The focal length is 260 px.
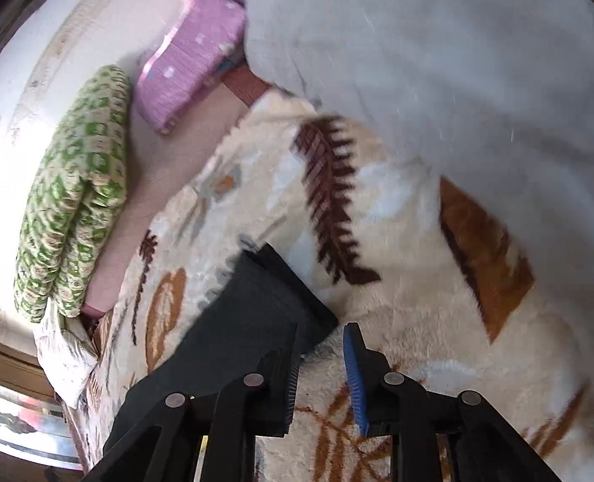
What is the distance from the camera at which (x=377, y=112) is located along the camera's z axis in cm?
13.8

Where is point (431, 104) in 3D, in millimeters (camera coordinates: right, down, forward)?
(55, -60, 90)

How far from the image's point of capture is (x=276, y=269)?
20.0cm

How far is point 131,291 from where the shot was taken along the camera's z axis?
456 mm

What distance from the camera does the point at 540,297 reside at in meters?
0.09

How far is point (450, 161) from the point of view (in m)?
0.11

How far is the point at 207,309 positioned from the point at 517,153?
262 millimetres

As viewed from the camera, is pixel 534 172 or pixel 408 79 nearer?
pixel 534 172

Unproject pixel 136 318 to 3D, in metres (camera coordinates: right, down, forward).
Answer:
(-0.285, 0.129, 0.380)

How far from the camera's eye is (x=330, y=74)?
158 mm

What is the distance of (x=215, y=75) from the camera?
339mm

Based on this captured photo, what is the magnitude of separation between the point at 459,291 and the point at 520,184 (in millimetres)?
74

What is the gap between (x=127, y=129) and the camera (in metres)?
0.38

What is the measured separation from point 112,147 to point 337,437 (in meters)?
0.46

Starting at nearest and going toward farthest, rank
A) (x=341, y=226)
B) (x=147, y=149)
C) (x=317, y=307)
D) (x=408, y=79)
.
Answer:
(x=408, y=79) < (x=317, y=307) < (x=341, y=226) < (x=147, y=149)

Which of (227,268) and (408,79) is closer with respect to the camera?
(408,79)

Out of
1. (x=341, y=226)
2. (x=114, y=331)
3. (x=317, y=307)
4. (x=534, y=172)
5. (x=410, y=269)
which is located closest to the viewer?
(x=534, y=172)

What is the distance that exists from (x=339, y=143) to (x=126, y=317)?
0.49m

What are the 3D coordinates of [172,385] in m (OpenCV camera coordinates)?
(-0.142, 0.154, 0.231)

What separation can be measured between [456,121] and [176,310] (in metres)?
0.33

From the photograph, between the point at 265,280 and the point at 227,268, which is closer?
the point at 265,280

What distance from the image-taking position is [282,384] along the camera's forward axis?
3.00 inches

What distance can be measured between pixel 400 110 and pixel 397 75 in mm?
21
